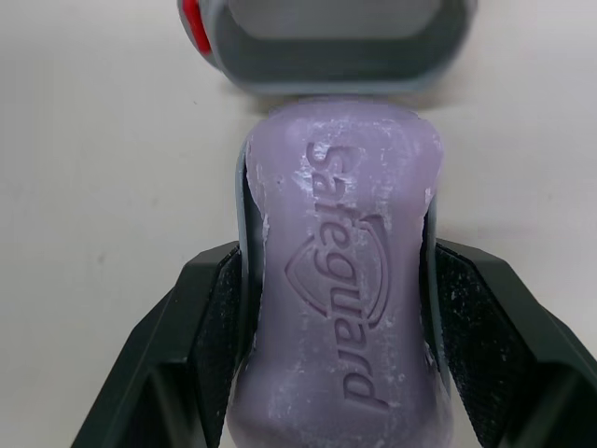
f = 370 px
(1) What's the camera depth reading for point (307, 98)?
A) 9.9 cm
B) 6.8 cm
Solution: A
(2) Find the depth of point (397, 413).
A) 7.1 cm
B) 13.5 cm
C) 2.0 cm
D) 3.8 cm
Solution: A
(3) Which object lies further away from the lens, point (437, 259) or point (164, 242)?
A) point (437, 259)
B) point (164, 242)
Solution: B
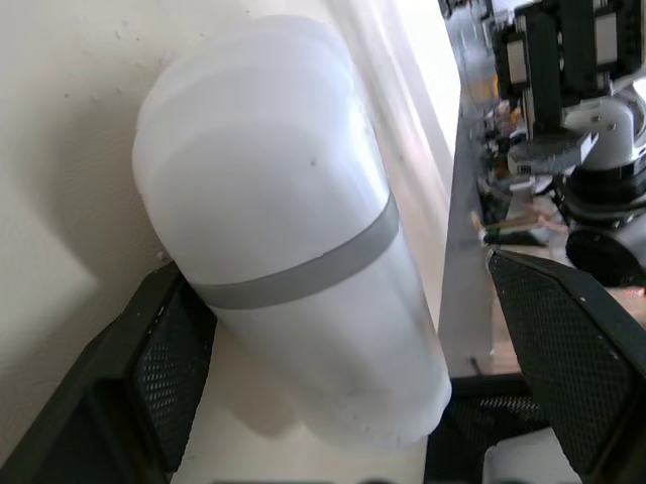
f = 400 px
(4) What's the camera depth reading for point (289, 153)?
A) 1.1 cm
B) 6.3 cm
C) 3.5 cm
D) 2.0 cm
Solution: B
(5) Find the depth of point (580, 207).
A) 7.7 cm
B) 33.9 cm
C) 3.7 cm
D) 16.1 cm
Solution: B
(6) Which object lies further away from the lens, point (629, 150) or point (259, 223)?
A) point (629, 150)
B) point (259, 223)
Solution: A
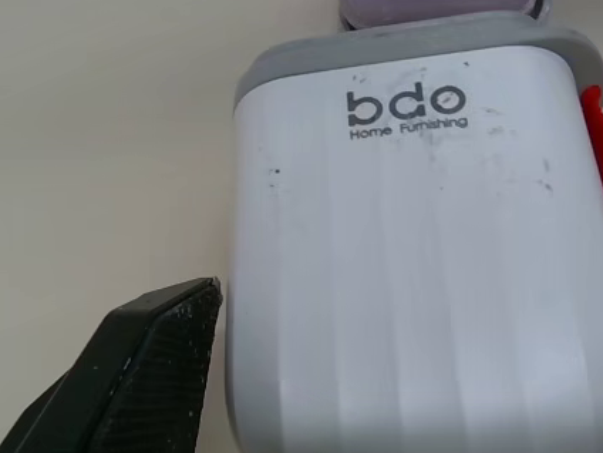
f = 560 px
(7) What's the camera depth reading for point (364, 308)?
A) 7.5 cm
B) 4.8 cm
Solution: A
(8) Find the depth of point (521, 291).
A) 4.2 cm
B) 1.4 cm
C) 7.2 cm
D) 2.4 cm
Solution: C
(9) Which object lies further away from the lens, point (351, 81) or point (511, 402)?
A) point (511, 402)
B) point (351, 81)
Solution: B
